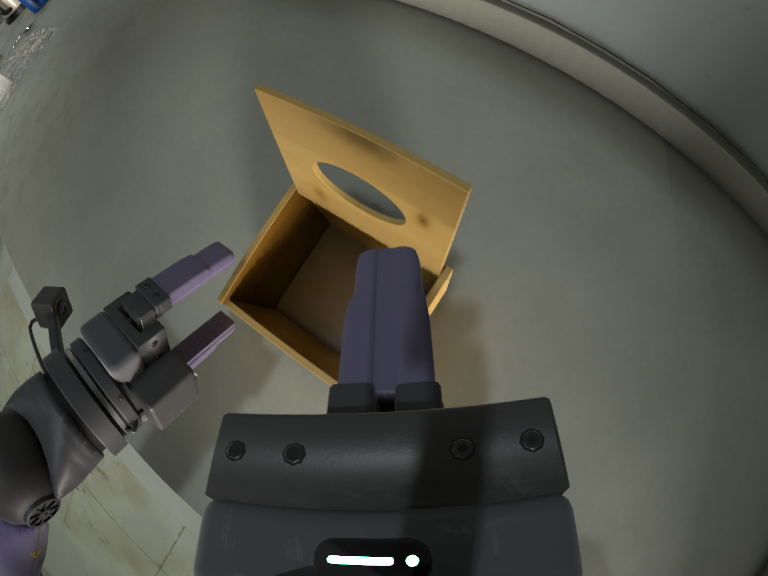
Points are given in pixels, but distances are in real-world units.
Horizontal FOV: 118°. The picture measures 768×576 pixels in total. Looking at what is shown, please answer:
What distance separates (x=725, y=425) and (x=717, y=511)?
10.3 cm

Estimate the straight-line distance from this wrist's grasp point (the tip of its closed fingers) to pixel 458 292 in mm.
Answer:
185

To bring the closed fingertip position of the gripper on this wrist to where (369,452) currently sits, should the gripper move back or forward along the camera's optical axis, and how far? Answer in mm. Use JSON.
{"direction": "back", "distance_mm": 66}

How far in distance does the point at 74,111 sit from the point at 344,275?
562 mm

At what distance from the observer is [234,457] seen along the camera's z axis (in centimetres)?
6.5

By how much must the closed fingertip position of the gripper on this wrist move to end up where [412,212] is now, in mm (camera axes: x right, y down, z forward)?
(11, -27, 40)

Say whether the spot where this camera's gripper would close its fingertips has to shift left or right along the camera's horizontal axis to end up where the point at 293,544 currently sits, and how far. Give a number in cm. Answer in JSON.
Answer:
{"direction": "left", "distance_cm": 1.7}

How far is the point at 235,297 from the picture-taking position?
0.808ft

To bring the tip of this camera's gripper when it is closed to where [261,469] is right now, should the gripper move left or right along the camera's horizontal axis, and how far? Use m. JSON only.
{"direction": "left", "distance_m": 0.026}

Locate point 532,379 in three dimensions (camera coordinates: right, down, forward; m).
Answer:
(0.124, 0.076, 0.287)

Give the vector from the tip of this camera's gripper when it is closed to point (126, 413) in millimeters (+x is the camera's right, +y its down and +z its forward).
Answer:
(-139, 74, 27)

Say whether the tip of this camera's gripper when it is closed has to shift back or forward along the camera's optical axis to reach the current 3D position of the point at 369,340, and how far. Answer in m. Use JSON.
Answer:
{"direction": "back", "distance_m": 0.035}

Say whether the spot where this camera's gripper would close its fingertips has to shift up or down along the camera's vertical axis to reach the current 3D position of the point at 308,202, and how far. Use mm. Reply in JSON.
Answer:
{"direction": "up", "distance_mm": 55}

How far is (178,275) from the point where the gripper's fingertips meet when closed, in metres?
0.133

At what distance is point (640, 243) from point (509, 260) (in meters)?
0.135

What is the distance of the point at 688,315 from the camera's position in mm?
274

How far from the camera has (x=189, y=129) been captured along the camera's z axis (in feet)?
1.202

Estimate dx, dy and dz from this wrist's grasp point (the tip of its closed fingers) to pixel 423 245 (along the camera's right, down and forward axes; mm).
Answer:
(19, -15, 65)

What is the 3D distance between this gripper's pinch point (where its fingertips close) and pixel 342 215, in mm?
110

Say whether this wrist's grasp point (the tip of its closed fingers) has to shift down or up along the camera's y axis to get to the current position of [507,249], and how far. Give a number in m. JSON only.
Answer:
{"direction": "up", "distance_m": 0.025}
